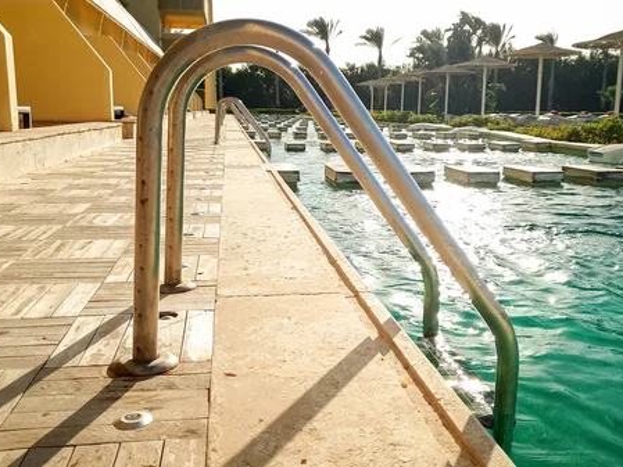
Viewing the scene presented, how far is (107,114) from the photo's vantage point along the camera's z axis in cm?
1177

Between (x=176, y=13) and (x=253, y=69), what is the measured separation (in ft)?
45.4

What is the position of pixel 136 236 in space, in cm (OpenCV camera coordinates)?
(-51, 1, 173)

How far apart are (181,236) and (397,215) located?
3.15ft

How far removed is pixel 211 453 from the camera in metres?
1.45

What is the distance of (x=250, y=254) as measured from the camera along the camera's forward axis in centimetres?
339

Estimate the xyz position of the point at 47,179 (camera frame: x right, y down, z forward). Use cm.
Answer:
(-293, -60, 666)

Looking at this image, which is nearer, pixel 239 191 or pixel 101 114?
pixel 239 191

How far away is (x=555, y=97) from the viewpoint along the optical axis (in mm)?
40161

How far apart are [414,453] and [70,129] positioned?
8.11 meters

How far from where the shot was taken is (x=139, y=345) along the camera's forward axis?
74.2 inches

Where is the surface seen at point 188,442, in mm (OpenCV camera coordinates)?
(-312, 531, 1504)

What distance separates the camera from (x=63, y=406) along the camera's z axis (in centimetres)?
168

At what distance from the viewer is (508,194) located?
875 centimetres

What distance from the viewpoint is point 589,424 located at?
255 centimetres

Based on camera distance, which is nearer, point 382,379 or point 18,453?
point 18,453

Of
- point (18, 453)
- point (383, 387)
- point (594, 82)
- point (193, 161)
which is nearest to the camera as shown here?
point (18, 453)

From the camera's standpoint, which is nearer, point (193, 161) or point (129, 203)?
point (129, 203)

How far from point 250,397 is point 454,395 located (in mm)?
603

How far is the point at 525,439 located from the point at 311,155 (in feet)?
38.7

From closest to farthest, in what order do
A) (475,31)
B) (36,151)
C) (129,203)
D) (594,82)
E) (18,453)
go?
(18,453)
(129,203)
(36,151)
(594,82)
(475,31)

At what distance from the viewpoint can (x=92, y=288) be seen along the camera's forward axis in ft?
9.20

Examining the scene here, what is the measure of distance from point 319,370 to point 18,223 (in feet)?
10.5
